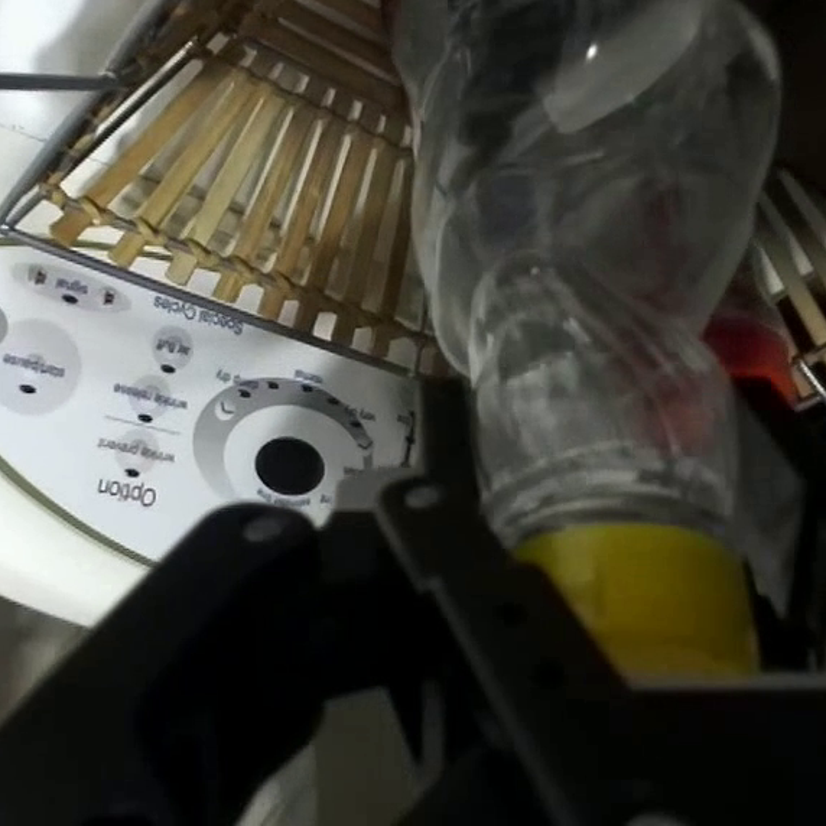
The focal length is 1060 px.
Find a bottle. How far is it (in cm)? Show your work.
Pixel: (584, 62)
Endpoints: (413, 235), (751, 226)
Apparent span = sqrt((751 - 413)^2 + (235 - 226)^2) = 338 px
Physical span ≈ 6.1 cm
Depth = focal length * physical span / apparent span = 1060 * 6.1 / 338 = 19.1 cm
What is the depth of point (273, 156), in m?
0.406
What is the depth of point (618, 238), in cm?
17.2
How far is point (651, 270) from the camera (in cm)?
17.1
